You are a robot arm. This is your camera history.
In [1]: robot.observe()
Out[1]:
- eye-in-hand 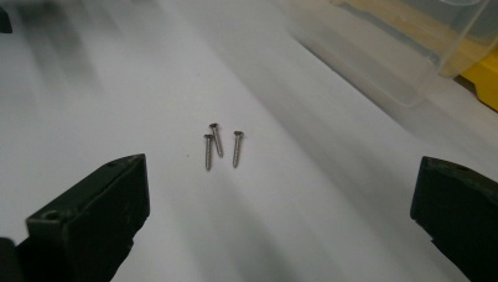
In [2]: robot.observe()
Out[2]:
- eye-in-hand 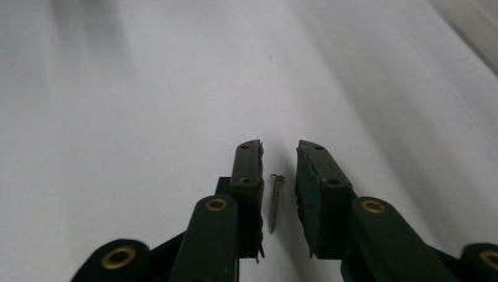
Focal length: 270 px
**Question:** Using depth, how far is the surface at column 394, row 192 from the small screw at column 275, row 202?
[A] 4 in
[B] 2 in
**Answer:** [B]

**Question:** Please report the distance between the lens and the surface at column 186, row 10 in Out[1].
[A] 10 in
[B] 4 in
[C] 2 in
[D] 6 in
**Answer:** [A]

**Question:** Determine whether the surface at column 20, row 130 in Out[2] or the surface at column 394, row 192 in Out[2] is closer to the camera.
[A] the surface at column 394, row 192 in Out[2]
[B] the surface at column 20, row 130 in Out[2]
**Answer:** [A]

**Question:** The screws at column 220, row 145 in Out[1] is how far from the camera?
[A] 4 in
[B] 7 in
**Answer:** [B]

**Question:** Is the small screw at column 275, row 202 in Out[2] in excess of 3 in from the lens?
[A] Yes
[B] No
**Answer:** [A]

